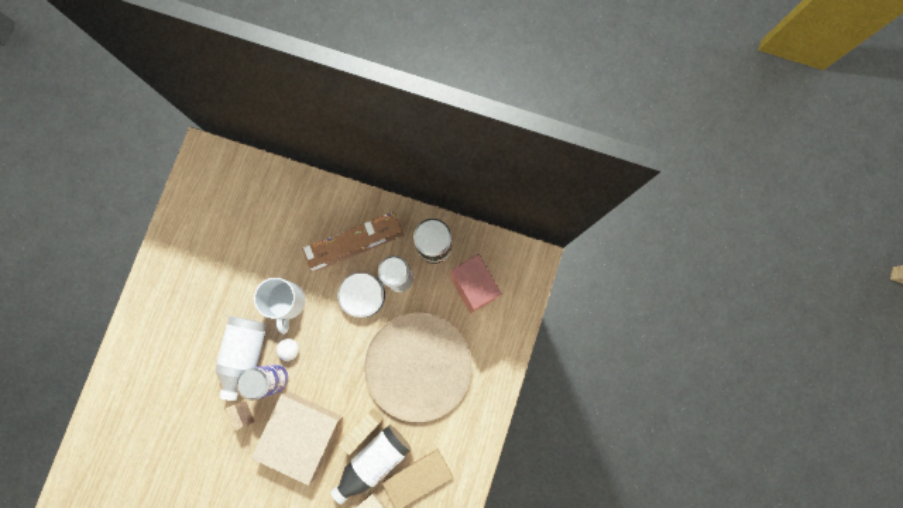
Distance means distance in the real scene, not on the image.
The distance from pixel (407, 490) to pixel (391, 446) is 9.8 cm.
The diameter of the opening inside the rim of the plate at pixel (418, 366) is 19.7 cm.
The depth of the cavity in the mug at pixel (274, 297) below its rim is 7.8 cm.
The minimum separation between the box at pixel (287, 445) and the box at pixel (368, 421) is 2.1 cm.
